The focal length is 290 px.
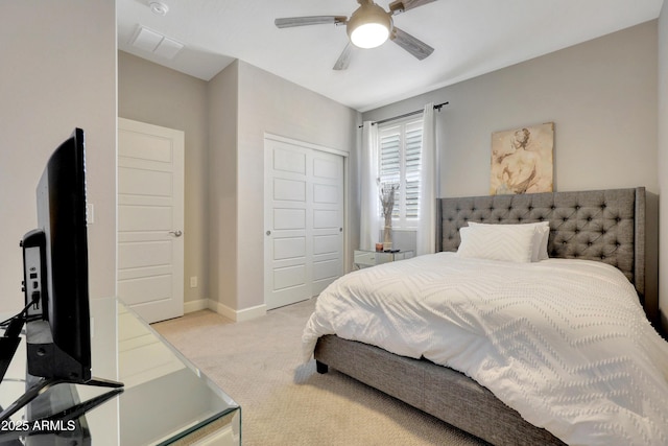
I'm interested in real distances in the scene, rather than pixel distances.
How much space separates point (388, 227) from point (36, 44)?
338 centimetres

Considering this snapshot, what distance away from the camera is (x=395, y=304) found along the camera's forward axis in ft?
5.12

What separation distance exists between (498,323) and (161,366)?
1.27 m

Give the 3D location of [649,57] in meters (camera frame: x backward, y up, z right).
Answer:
(-2.33, 1.31, 2.51)

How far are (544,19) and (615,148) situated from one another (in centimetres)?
123

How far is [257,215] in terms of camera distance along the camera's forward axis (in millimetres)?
3186

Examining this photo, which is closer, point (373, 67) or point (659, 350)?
point (659, 350)

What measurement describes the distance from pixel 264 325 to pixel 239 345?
1.57 ft

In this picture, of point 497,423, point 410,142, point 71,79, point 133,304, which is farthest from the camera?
point 410,142

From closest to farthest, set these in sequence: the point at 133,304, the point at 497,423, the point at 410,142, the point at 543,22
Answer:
1. the point at 497,423
2. the point at 543,22
3. the point at 133,304
4. the point at 410,142

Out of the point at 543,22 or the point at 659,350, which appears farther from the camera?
the point at 543,22

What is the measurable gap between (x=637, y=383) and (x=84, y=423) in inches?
62.0

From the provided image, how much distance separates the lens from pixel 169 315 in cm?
309

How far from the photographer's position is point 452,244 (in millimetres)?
3295

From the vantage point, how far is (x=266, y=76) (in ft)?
10.5

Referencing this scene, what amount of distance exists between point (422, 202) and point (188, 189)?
107 inches

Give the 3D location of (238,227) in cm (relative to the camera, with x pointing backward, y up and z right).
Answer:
(-303, -4, -99)

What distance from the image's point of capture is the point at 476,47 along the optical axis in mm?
2689

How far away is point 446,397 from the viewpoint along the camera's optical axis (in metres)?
1.37

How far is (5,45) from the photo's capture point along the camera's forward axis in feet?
5.38

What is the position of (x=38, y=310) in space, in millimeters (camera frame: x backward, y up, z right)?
(-745, -223, -751)

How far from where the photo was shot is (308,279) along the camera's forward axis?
383 cm

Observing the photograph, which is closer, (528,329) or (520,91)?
(528,329)
